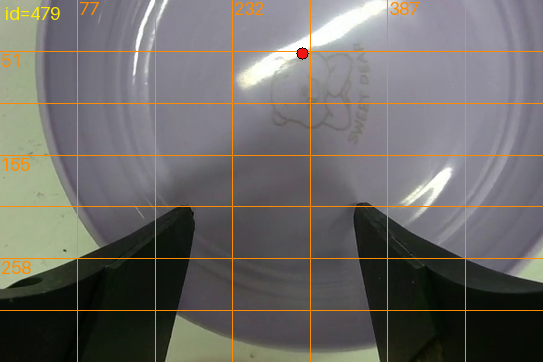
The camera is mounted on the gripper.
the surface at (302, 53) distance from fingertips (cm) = 7
